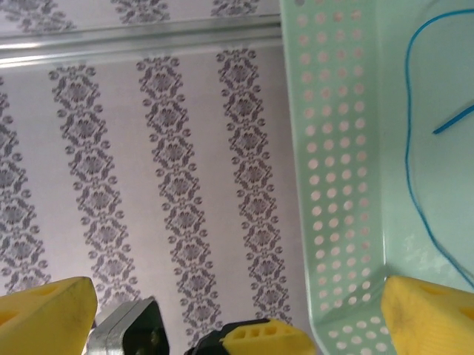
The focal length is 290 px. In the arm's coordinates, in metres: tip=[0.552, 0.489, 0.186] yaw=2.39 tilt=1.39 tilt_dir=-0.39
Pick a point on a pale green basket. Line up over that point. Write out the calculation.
Pale green basket: at (364, 233)
Where the gripper would land: right of the image
Offset right in the image ≈ -0.091 m
Offset up in the image ≈ -0.145 m
Image right, in the arm's axes = (cos(yaw), sin(yaw)) = (cos(2.39), sin(2.39)) = (-0.731, 0.683)
Image up, in the arm's axes = (-sin(yaw), cos(yaw)) = (-0.683, -0.731)
Move = offset right × image right + offset up × image up = -0.091 × (-0.731, 0.683) + (-0.145) × (-0.683, -0.731) = (0.166, 0.044) m
Target = tip + move = (0.552, 0.489) + (0.166, 0.044) = (0.718, 0.533) m
Length of the move = √(0.166² + 0.044²) = 0.172 m
Lined up already (within 0.02 m)? 0.172 ≥ 0.02, so no
